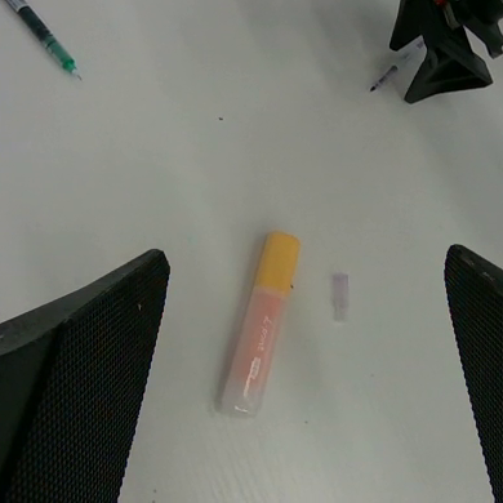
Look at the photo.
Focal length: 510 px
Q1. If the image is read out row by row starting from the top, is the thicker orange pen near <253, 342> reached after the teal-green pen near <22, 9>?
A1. yes

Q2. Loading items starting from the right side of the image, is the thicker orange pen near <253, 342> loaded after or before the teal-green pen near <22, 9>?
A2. before

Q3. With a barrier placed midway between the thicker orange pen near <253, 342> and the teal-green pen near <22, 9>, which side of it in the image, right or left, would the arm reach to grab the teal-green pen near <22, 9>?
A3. left

